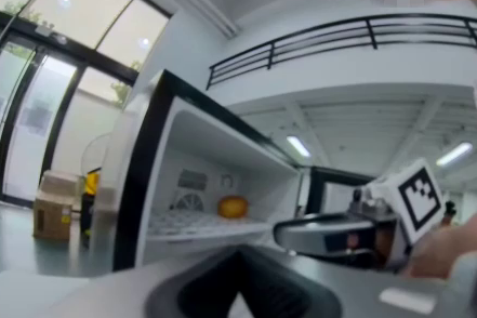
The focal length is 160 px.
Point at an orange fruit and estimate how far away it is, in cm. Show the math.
Pixel: (232, 206)
Endpoints: (217, 207), (248, 207)
Size in pixels = 248 - 217 = 31 px
Real size ~ 8.0 cm
Depth = focal length * real size / size in pixels = 160 * 8.0 / 31 = 41.3 cm
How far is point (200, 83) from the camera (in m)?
3.239
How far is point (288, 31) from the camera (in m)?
2.329
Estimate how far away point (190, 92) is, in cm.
16.6
